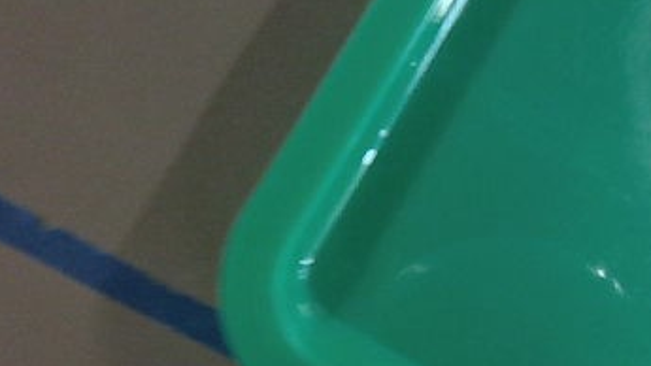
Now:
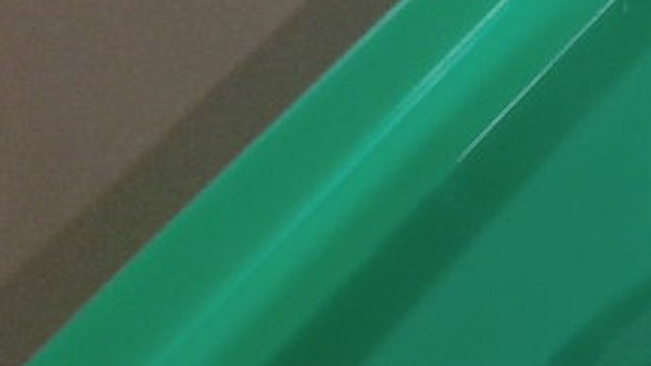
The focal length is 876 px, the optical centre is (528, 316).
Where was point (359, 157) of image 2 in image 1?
out of view
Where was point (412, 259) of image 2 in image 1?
[475, 20]
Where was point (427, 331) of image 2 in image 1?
[493, 69]
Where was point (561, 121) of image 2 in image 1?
out of view
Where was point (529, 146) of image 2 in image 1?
out of view
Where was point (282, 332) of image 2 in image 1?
[405, 82]
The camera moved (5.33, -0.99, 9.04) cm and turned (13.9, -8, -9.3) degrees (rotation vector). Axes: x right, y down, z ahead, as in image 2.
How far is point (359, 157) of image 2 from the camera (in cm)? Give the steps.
In image 1: out of view, so can't triangulate
Depth ≈ 14.4 cm
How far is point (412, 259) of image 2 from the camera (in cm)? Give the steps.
In image 1: (475, 20)
Lens distortion: small
With the camera's turn undone = (475, 20) rotated by (-13.9, 8, 9.3) degrees = (627, 247)
Disparity in x = 627 - 412 = 215 px
Pixels from centre = 627 - 528 = 99 px
Depth = (focal length * move right - pixels from centre * move ahead) / disparity = (876 * 5.33 - 99 * 9.04) / 215 = (4669.08 - 894.96) / 215 = 3774.12 / 215 = 17.6 cm
